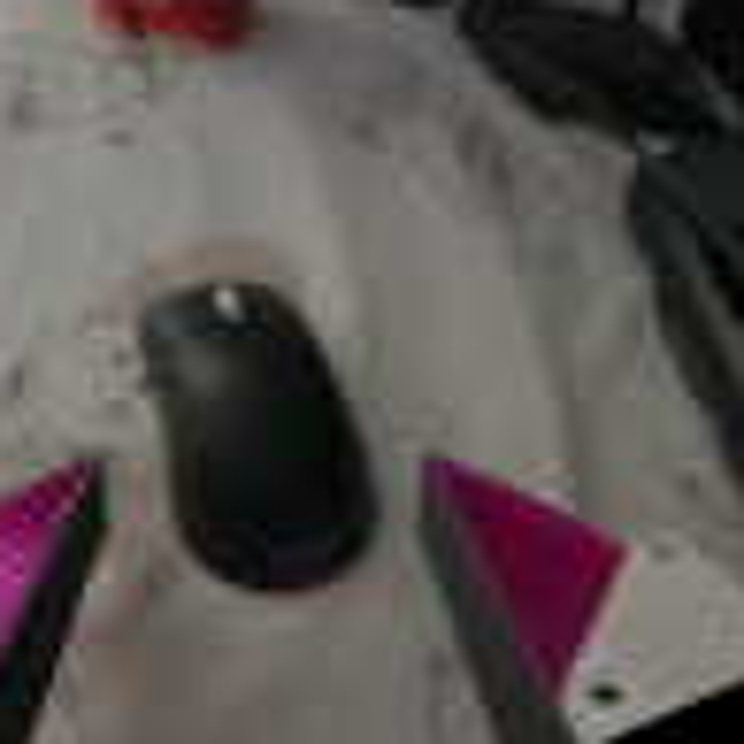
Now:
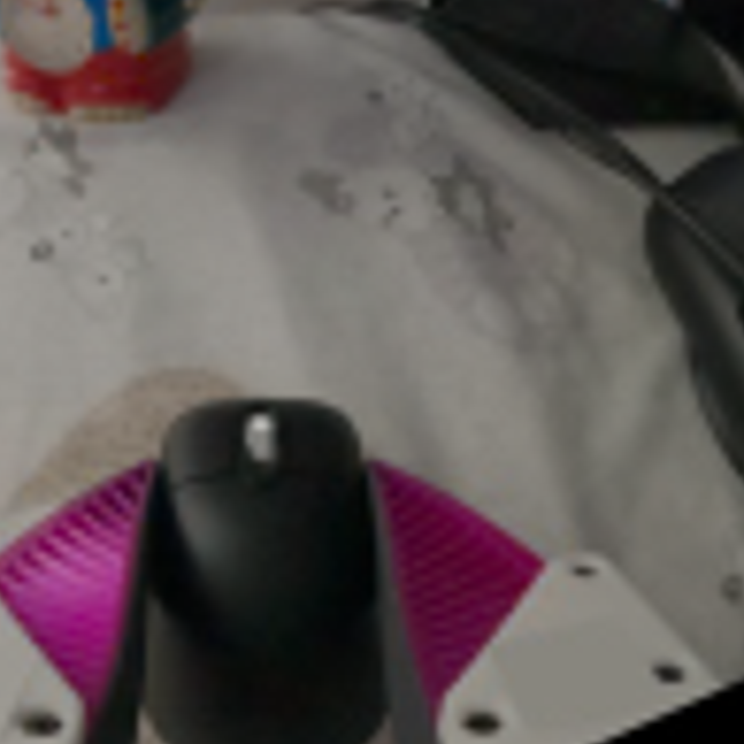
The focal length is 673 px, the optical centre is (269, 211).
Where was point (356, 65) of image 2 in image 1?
[396, 44]
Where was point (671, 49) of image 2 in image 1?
[668, 74]
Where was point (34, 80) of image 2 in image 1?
[122, 8]
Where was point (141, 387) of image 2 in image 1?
[202, 246]
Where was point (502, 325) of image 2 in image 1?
[502, 248]
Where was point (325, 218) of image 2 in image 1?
[362, 149]
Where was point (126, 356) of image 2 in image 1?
[191, 222]
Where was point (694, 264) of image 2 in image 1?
[666, 220]
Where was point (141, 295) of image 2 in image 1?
[206, 180]
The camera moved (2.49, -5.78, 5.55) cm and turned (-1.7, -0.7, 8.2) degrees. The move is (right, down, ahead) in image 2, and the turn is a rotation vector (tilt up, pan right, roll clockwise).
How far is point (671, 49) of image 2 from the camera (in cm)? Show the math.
In image 1: (668, 74)
Lens distortion: too large to triangulate
Estimated depth: about 40.6 cm
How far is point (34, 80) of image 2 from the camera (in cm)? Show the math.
In image 1: (122, 8)
Lens distortion: too large to triangulate
Estimated depth: about 37.4 cm
